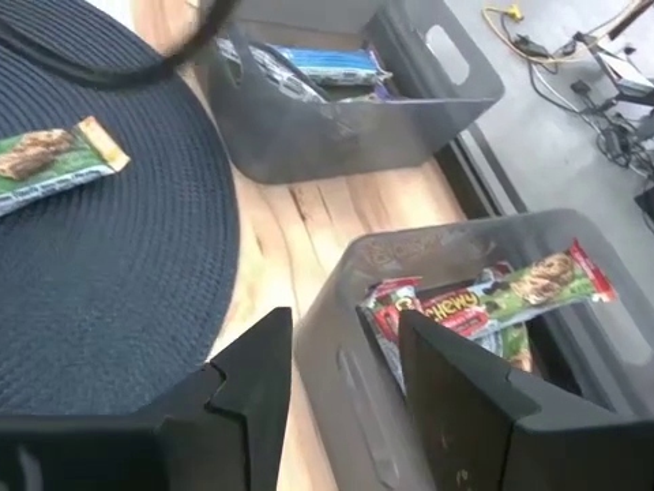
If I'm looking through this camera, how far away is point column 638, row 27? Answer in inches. Its depth is about 119.0 in.
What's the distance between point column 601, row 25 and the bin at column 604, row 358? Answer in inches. Approximately 142.2 in.
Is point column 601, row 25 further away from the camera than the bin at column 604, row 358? Yes
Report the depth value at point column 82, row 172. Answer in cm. Around 22.6 cm.
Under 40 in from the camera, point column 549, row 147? No
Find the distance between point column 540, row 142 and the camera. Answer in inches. It's roughly 87.9 in from the lens.
